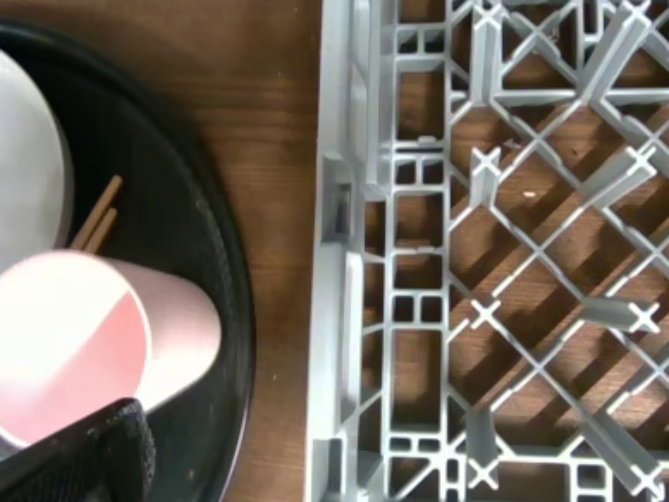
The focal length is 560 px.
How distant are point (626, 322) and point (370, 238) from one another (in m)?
0.134

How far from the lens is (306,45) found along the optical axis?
0.311 meters

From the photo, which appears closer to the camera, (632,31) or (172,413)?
(632,31)

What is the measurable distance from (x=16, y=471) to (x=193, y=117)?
0.894 feet

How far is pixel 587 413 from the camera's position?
245 mm

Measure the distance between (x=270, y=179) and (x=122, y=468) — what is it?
0.228m

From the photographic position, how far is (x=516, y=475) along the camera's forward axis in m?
0.266

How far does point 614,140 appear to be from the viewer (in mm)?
265

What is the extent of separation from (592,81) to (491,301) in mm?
113

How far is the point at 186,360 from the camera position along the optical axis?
0.867ft

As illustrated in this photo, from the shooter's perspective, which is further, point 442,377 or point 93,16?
point 93,16

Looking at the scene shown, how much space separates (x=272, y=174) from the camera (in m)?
0.310

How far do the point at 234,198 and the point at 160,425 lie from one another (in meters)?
0.126

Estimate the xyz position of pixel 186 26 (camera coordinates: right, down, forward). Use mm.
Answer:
(-84, -129, 329)

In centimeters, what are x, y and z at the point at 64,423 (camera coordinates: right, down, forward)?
(-10.6, 6.8, 24.0)

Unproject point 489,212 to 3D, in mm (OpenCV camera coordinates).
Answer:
(80, -20, 278)

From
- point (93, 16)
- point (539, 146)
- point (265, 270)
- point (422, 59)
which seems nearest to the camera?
point (539, 146)

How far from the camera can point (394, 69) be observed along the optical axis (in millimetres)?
280

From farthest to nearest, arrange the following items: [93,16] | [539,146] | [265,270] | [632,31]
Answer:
[93,16] → [265,270] → [539,146] → [632,31]

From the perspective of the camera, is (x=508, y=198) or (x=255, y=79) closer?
(x=508, y=198)

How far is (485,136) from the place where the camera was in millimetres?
278

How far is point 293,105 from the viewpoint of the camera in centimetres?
31.0

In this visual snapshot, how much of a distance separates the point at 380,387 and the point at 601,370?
0.109m
